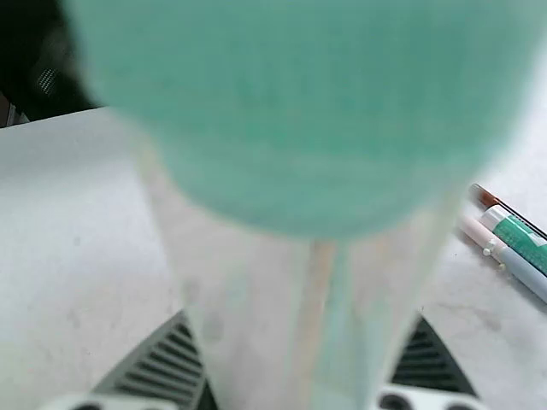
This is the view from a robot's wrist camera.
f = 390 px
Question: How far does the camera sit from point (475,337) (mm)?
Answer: approximately 227 millimetres

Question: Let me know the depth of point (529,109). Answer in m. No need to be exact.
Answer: approximately 0.38 metres

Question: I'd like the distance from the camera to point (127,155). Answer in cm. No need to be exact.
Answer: approximately 35 centimetres

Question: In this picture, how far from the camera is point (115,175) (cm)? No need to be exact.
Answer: approximately 33 centimetres

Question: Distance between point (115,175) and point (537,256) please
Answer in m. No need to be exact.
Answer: approximately 0.32 metres

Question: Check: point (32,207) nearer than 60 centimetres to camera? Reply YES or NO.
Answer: YES

